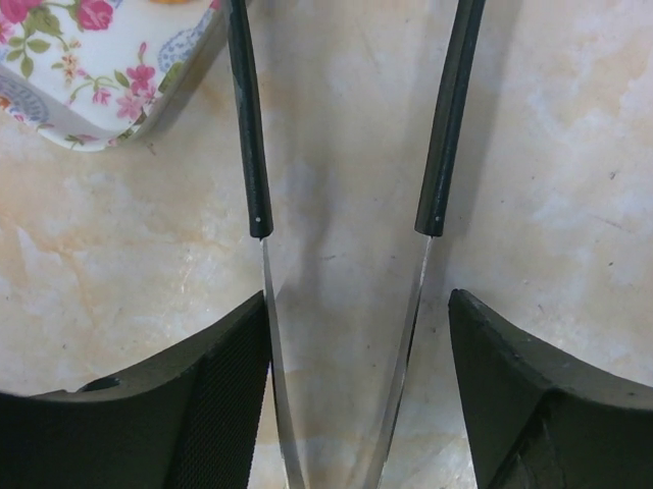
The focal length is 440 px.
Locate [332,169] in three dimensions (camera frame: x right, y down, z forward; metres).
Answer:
(0.002, -0.026, 0.155)

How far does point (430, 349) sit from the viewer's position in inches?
5.95

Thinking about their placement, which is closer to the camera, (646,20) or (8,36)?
(646,20)

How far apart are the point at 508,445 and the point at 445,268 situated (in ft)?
0.232

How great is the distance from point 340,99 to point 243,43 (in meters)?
0.036

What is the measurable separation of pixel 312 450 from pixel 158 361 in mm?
88

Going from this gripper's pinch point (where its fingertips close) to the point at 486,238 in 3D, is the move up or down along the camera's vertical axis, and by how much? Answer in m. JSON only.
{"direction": "up", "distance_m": 0.021}

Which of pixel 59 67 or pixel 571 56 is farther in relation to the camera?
pixel 59 67

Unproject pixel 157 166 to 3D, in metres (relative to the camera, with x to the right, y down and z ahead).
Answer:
(-0.060, -0.028, 0.163)

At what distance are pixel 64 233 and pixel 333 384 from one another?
0.370ft

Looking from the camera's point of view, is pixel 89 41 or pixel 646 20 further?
pixel 89 41

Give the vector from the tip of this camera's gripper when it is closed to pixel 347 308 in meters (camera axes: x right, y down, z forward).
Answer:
(-0.004, 0.003, 0.006)

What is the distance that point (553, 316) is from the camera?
0.145m

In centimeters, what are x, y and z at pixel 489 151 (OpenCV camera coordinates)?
(5.6, -3.2, 14.7)

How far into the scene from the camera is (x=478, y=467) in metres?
0.110

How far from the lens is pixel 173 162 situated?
0.162 m

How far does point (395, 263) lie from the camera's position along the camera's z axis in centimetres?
15.2

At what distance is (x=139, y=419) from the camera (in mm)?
60

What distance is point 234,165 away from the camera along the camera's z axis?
0.159 meters

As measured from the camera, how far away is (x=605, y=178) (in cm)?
14.1

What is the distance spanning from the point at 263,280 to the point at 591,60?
136 mm

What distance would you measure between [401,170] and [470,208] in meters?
0.027

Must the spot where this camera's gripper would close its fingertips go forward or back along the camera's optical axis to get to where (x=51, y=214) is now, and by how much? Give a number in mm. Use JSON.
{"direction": "forward", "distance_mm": 21}

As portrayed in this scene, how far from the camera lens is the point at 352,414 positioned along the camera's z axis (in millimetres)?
155

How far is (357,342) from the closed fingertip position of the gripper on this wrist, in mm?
16
